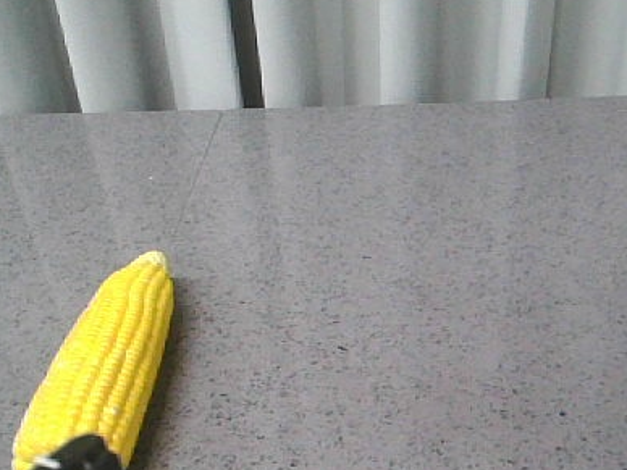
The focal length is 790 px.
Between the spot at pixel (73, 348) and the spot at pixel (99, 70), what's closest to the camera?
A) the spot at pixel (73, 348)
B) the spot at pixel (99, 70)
A)
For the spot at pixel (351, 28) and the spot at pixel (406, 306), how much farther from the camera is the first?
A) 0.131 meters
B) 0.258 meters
B)
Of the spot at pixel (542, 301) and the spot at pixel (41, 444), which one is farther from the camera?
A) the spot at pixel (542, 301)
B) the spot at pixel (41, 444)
A)
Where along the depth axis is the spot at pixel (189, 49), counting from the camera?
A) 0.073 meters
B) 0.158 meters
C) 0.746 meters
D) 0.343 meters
C)
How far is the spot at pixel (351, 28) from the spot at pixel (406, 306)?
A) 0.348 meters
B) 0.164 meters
A)
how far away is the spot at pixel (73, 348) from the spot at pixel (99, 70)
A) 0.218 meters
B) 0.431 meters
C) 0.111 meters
B)
